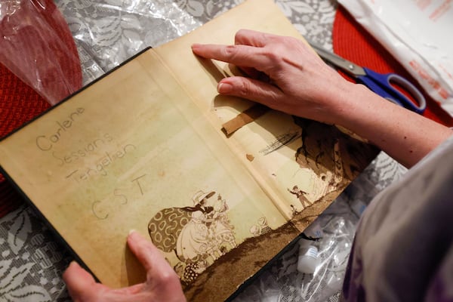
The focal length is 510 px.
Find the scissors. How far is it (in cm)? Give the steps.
Pixel: (378, 81)
Endpoints: (310, 44), (425, 105)
Size in the image = sqrt((425 - 310)^2 + (105 - 44)^2) = 130 px
True size ≈ 15.5 cm
Distance = focal length * true size / size in the image = 510 * 15.5 / 130 = 60.8 cm
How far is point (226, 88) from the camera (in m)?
0.52
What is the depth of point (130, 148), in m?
0.47
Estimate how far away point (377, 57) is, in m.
0.67
